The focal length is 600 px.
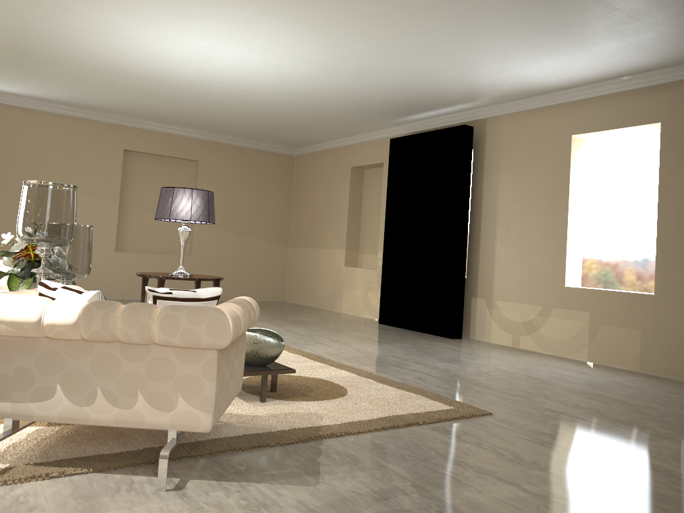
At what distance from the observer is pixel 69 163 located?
734 cm

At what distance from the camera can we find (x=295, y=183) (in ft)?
30.0

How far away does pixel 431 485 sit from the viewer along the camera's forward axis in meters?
2.04

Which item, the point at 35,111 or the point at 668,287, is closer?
the point at 668,287

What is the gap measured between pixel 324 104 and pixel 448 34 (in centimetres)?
242

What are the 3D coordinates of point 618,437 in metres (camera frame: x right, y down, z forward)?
(1.27, 0.83, 2.79)

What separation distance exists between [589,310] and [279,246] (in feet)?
16.7

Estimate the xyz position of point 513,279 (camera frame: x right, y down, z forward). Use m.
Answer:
(1.63, 0.22, 5.69)

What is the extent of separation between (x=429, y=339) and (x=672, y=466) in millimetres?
3394

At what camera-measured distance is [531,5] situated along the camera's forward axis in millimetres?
3612

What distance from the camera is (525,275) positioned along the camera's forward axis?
558cm

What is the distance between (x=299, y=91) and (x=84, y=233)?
3.39 m

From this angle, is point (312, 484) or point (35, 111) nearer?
point (312, 484)

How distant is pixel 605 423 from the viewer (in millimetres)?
3022

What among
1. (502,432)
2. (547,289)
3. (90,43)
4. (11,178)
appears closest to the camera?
(502,432)

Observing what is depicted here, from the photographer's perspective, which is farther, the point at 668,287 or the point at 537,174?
the point at 537,174

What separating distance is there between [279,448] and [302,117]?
209 inches

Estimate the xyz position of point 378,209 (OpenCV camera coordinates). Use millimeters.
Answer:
(477, -616, 7805)

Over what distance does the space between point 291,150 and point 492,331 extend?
15.0 feet

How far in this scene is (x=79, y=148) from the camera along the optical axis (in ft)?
24.3

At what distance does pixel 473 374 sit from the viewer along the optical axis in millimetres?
4125

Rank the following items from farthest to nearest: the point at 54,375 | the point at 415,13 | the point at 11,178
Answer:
the point at 11,178 > the point at 415,13 > the point at 54,375

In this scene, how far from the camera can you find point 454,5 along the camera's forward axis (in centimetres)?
368
